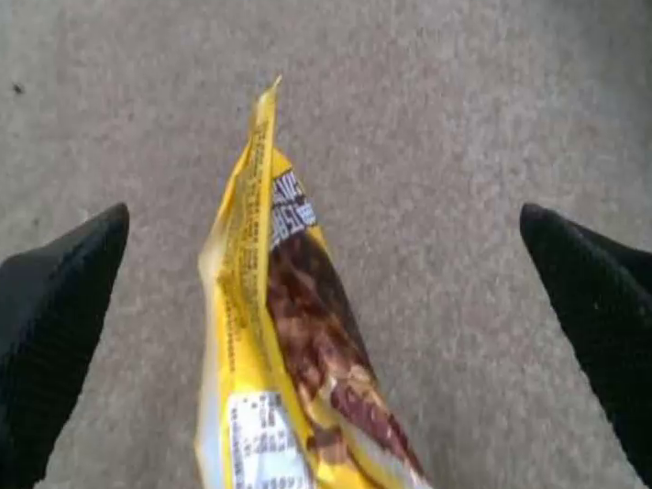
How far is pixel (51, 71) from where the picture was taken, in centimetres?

approx. 22.7 centimetres

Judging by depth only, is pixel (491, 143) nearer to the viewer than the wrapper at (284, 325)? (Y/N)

N

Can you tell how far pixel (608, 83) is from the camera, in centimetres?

approx. 25.0 centimetres

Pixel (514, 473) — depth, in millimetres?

approx. 187 millimetres

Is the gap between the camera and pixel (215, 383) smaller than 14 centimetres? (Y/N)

N

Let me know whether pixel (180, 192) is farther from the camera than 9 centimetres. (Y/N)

Y

